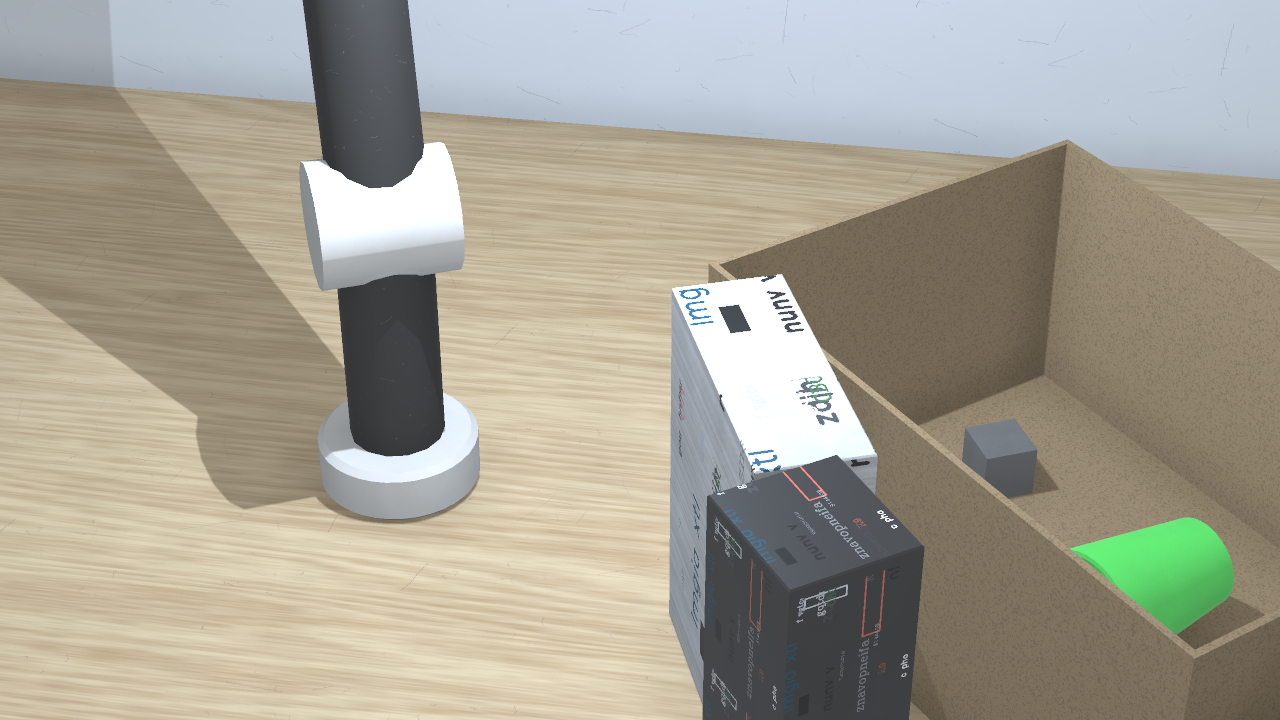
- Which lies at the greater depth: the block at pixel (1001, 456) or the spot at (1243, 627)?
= block at pixel (1001, 456)
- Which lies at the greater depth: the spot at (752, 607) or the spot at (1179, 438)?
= spot at (1179, 438)
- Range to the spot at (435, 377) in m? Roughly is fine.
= 1.3
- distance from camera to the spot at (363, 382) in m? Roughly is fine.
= 1.3
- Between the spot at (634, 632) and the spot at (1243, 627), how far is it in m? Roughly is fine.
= 0.4
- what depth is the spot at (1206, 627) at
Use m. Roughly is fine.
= 1.2
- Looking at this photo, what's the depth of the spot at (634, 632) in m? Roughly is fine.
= 1.3
